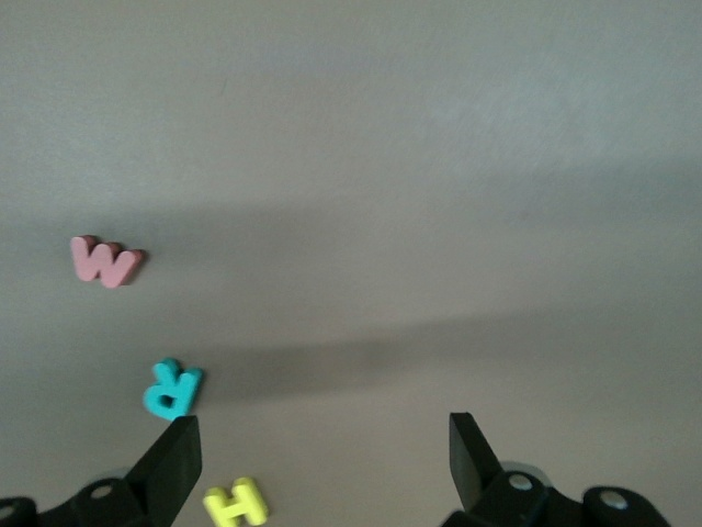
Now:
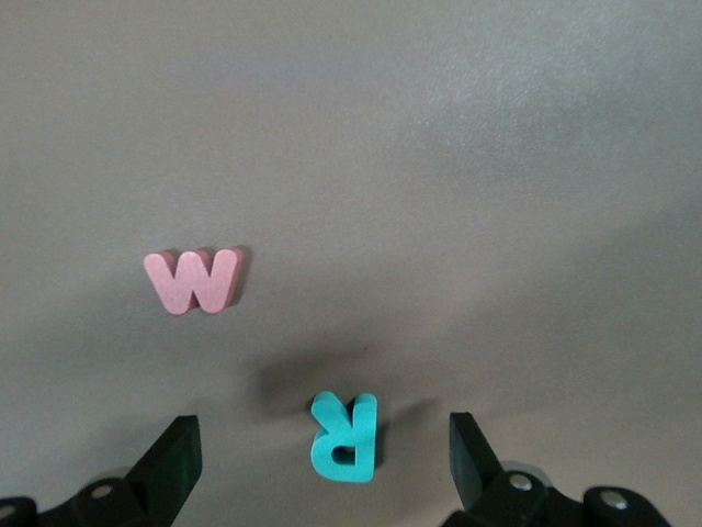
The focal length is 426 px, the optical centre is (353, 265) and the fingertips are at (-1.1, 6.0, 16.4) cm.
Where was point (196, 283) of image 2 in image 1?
[103, 265]
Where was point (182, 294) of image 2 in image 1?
[91, 269]
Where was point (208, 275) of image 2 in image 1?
[113, 262]
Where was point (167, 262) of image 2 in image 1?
[87, 245]
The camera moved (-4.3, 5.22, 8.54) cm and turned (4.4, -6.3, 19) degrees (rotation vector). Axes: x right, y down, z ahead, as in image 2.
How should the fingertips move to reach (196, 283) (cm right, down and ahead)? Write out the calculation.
Same point in image 1: (103, 265)
Lens distortion: small
Without the rotation = (103, 265) rotated by (-4.4, 6.3, -19) degrees = (178, 367)
Shift in y = 367 − 283 = 84 px
Pixels from centre = 367 − 265 = 102 px
Depth = (focal length × move down − pixels from centre × move ahead) ÷ shift = (426 × 5.22 − 102 × 8.54) ÷ 84 = (2223.72 − 871.08) ÷ 84 = 1352.64 ÷ 84 = 16.1 cm
Right of the camera = (x − centre x) × depth ÷ focal length = (196 − 353) × 16.1 ÷ 426 = -5.9 cm
Down from the camera = (y − centre y) × depth ÷ focal length = (283 − 265) × 16.1 ÷ 426 = 0.7 cm
Offset = (right, down, depth) − fingertips = (-5.9, 0.7, 16.1) − (-1.1, 6.0, 16.4) = (-4.8, -5.3, -0.3) cm
If I closed now, would that point be between the fingertips? no
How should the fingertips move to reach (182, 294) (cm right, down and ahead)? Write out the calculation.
Same point in image 1: (91, 269)
Lens distortion: small
Without the rotation = (91, 269) rotated by (-4.4, 6.3, -19) degrees = (168, 374)
Shift in y = 374 − 294 = 80 px
Pixels from centre = 374 − 265 = 109 px
Depth = (focal length × move down − pixels from centre × move ahead) ÷ shift = (426 × 5.22 − 109 × 8.54) ÷ 80 = (2223.72 − 930.86) ÷ 80 = 1292.86 ÷ 80 = 16.2 cm
Right of the camera = (x − centre x) × depth ÷ focal length = (182 − 353) × 16.2 ÷ 426 = -6.5 cm
Down from the camera = (y − centre y) × depth ÷ focal length = (294 − 265) × 16.2 ÷ 426 = 1.1 cm
Offset = (right, down, depth) − fingertips = (-6.5, 1.1, 16.2) − (-1.1, 6.0, 16.4) = (-5.4, -4.9, -0.2) cm
If I closed now, would that point be between the fingertips? no
